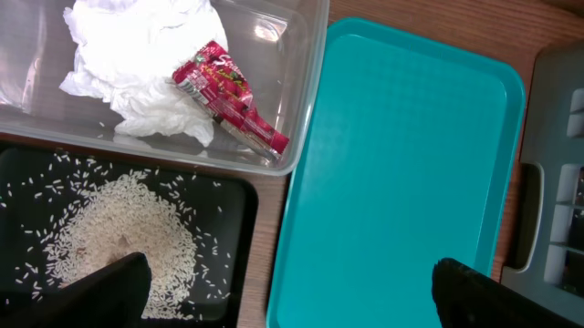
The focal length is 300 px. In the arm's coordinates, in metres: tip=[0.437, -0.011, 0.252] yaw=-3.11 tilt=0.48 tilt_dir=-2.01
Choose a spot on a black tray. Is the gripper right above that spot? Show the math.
Black tray: pixel (212, 192)
Where the gripper would land: (241, 186)
Offset right in the picture ~ -0.033 m
Offset up in the picture ~ -0.007 m
Picture right, in the arm's axes = (cos(yaw), sin(yaw)) = (cos(-3.11), sin(-3.11)) = (-1.000, -0.032)
Picture up, in the arm's axes = (-sin(yaw), cos(yaw)) = (0.032, -1.000)
Move = offset right * picture right + offset up * picture up = -0.033 * (-1.000, -0.032) + (-0.007) * (0.032, -1.000) = (0.033, 0.008) m
New position = tip + move = (0.437, -0.011) + (0.033, 0.008) = (0.470, -0.003) m
Distance to move = sqrt(0.033**2 + 0.008**2) = 0.034 m
Lined up (within 0.02 m)? 0.034 >= 0.02, so no
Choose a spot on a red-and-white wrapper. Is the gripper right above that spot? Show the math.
Red-and-white wrapper: pixel (210, 77)
Where the gripper would land: (241, 186)
Offset right in the picture ~ -0.033 m
Offset up in the picture ~ 0.112 m
Picture right, in the arm's axes = (cos(yaw), sin(yaw)) = (cos(-3.11), sin(-3.11)) = (-1.000, -0.032)
Picture up, in the arm's axes = (-sin(yaw), cos(yaw)) = (0.032, -1.000)
Move = offset right * picture right + offset up * picture up = -0.033 * (-1.000, -0.032) + 0.112 * (0.032, -1.000) = (0.037, -0.111) m
New position = tip + move = (0.437, -0.011) + (0.037, -0.111) = (0.474, -0.122) m
Distance to move = sqrt(0.037**2 + (-0.111)**2) = 0.117 m
Lined up (within 0.02 m)? 0.117 >= 0.02, so no
